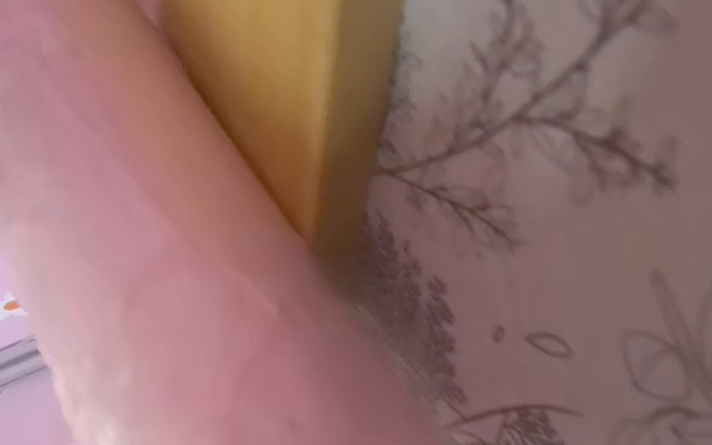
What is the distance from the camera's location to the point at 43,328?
11.6 centimetres

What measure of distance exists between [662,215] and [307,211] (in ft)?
0.222

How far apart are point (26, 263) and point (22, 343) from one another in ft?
2.370

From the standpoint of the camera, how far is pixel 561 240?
78 mm

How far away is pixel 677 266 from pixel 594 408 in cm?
2.7

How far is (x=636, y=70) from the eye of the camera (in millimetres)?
62

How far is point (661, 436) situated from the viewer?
2.84 inches

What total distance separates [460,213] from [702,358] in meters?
0.042

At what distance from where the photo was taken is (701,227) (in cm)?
6.0

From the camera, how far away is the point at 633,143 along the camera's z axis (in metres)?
0.065

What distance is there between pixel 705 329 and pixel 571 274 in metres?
0.019

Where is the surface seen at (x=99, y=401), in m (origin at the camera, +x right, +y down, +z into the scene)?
(-0.041, 0.028, 0.102)

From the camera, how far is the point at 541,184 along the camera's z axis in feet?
0.257

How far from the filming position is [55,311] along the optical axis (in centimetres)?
11.2

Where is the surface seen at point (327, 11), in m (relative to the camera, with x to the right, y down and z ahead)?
(-0.003, -0.026, 0.089)

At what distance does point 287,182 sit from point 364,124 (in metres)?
0.022

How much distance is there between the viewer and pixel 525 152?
0.079 m

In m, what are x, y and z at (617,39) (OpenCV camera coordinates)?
(0.027, -0.017, 0.063)
